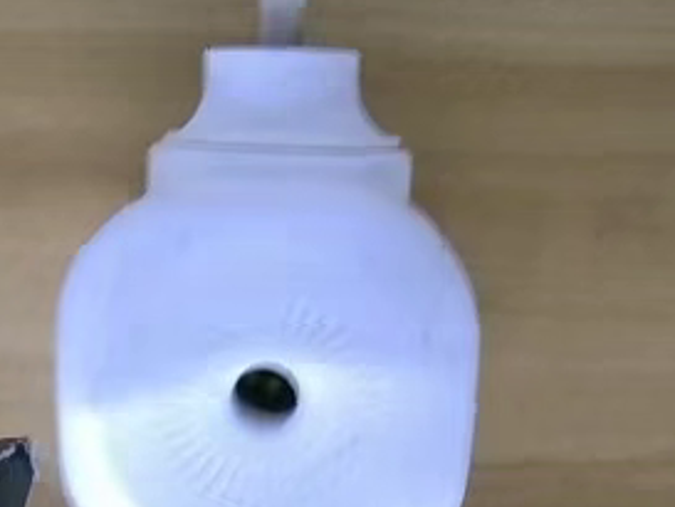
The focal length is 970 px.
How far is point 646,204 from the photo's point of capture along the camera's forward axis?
0.499 feet

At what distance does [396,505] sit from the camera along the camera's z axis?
114 millimetres

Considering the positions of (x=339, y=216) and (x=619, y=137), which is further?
(x=619, y=137)

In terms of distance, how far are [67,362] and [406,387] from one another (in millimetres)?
41

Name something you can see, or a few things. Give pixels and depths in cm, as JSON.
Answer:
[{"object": "heater", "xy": [268, 409], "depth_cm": 11.3}]

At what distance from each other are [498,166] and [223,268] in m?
0.057

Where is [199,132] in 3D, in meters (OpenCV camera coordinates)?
(-0.018, -0.015, 0.124)

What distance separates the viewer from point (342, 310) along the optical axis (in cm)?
11.0

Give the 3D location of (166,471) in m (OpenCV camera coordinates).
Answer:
(-0.020, 0.026, 0.111)

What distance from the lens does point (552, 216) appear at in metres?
0.152

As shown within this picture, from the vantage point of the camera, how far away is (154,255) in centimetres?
11.2

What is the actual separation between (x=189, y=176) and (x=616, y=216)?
0.070 meters

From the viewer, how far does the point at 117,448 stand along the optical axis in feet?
0.366

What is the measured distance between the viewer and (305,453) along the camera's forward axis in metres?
0.111

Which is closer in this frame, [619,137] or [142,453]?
[142,453]

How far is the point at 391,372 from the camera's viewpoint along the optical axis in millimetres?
112

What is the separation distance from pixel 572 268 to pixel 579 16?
0.037 m
